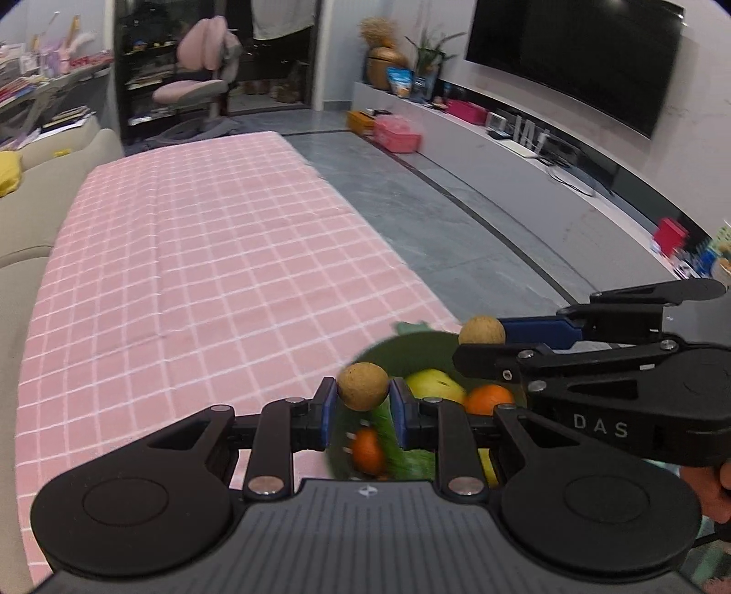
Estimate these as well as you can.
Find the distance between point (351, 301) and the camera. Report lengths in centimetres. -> about 43 centimetres
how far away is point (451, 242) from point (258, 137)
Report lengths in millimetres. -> about 813 millimetres
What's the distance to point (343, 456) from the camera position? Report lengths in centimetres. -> about 25 centimetres
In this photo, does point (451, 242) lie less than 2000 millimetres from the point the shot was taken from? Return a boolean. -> true
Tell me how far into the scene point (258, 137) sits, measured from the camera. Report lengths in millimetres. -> about 846 millimetres
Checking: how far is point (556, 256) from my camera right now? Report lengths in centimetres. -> about 135 centimetres
